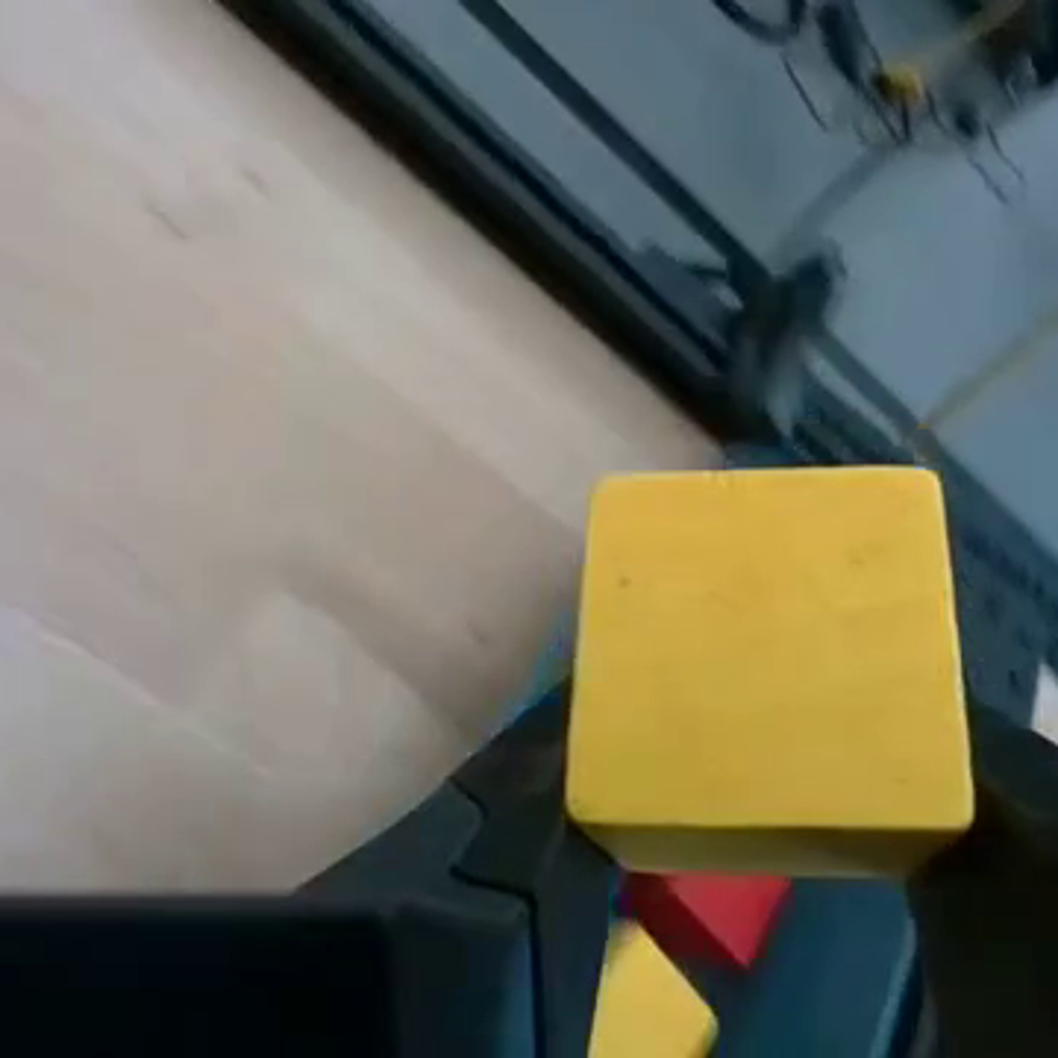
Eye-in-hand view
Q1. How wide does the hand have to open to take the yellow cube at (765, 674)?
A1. approximately 1.3in

